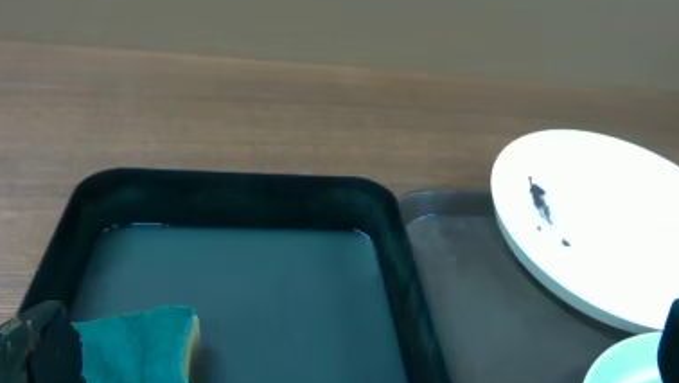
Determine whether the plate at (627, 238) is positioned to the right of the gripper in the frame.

Yes

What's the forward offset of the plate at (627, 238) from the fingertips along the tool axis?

26.0 centimetres

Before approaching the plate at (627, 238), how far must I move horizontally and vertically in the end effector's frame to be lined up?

Right by 18.0 centimetres / down by 17.8 centimetres

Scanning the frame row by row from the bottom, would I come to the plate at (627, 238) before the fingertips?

No

